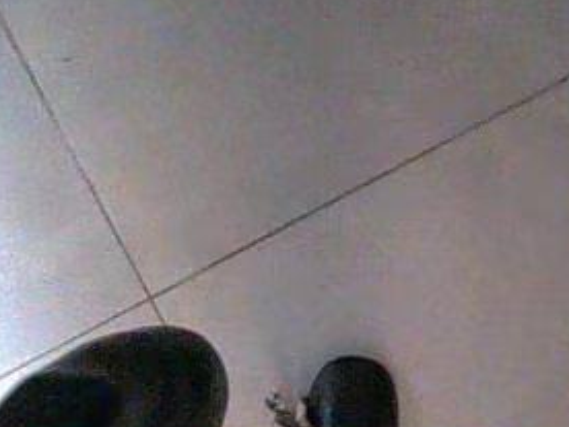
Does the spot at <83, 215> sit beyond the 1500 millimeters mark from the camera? No.
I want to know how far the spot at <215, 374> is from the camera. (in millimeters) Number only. 101
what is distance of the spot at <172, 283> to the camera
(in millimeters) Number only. 649
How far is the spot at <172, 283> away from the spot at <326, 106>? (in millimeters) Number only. 179
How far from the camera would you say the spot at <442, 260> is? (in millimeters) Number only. 630
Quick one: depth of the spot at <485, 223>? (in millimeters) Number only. 630
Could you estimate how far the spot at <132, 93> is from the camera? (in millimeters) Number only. 665
